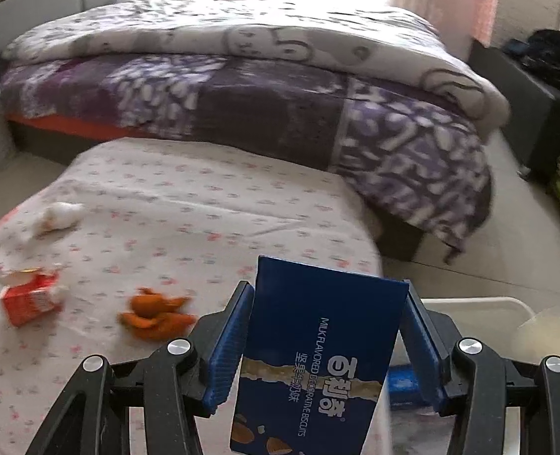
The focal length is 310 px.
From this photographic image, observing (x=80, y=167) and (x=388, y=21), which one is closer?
(x=80, y=167)

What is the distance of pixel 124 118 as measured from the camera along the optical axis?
59.4cm

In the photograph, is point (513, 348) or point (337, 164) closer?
point (513, 348)

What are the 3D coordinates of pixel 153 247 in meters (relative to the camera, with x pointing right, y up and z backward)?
(-0.154, -0.025, -0.350)

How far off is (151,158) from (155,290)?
25.2cm

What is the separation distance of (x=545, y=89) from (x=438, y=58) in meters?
0.742

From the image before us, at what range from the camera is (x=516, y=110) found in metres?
0.977

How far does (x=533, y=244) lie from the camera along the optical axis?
0.699 metres

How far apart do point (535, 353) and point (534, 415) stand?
0.338 m

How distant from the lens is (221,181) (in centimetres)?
42.9

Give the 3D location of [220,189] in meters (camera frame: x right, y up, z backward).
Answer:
(-0.082, 0.051, -0.416)

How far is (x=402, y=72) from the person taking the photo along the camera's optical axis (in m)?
0.485

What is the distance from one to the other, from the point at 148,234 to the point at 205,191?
0.099 meters

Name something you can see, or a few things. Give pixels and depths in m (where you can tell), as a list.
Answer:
- white wad (56, 216)
- blue biscuit box (317, 365): 0.101 m
- red carton (31, 298)
- bin (481, 308): 0.302 m
- flowered table (178, 206): 0.387 m

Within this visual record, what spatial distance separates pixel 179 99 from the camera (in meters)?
0.524

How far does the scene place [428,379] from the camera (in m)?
0.070

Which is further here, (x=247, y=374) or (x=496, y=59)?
(x=496, y=59)

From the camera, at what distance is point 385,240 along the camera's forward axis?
25.20 inches
